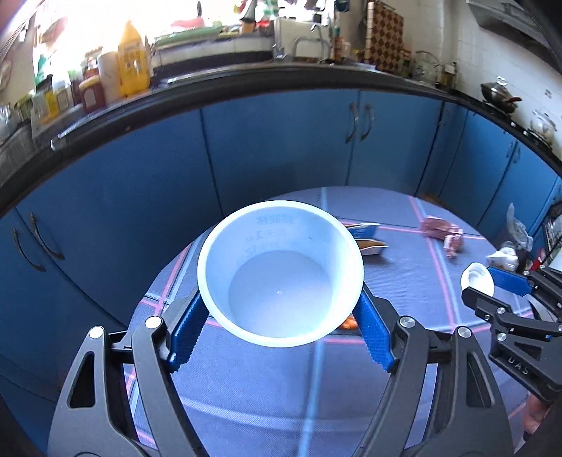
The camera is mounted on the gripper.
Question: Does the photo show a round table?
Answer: yes

